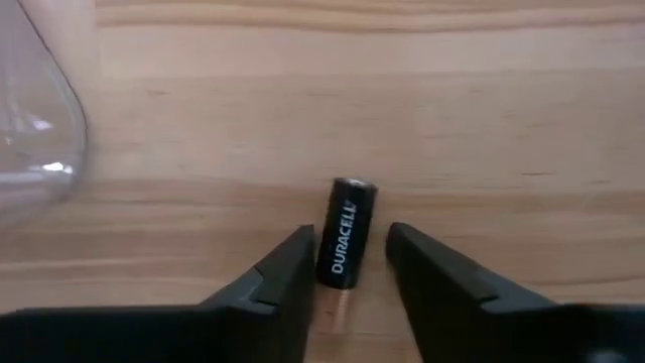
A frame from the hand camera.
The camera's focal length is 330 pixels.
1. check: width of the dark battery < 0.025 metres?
Yes.
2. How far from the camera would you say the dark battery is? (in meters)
0.098 metres.
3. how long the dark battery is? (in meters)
0.034 metres.
